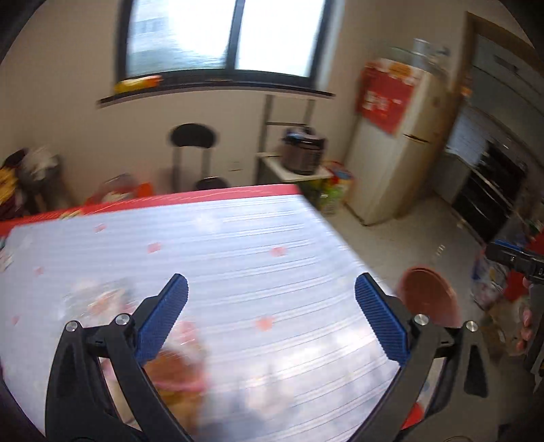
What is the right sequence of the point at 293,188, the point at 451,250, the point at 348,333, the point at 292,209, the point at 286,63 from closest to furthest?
the point at 348,333
the point at 292,209
the point at 293,188
the point at 286,63
the point at 451,250

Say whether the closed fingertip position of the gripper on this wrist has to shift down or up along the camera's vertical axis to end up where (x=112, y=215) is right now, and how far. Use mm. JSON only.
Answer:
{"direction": "up", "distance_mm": 43}

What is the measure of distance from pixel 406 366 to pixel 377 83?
1.73m

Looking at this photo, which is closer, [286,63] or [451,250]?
[286,63]

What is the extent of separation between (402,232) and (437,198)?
1.54 m

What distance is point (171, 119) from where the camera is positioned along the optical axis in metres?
1.01

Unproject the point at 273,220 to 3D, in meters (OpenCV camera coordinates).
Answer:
(0.004, 0.005, 0.500)

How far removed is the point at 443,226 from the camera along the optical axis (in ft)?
6.43

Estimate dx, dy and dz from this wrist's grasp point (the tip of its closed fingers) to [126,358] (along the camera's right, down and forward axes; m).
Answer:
(-0.046, 0.010, -0.087)

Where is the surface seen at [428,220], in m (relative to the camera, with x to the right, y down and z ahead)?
(1.838, 0.022, 1.976)

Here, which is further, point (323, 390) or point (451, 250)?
point (451, 250)

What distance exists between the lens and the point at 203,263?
0.38 meters

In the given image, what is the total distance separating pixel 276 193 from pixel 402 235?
163.9 centimetres

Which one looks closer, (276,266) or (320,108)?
(276,266)

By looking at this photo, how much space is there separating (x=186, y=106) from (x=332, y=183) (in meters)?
1.20

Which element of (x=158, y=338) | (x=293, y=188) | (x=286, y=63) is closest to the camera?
(x=158, y=338)

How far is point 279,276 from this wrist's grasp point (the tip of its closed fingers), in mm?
269

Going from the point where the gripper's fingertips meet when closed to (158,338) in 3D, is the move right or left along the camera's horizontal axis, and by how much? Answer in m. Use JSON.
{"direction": "left", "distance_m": 0.049}

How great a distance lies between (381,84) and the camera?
45.67 inches

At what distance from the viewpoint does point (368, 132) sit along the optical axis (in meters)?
1.43

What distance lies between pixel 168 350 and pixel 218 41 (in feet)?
4.76

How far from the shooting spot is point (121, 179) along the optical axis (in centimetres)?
103.8

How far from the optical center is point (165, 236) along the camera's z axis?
412 millimetres

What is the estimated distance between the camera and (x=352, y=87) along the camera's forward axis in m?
1.36

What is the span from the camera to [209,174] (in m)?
1.40

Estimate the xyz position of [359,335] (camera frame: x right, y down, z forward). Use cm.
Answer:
(15.4, 20.6, 30.5)

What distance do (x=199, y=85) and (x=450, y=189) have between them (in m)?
3.31
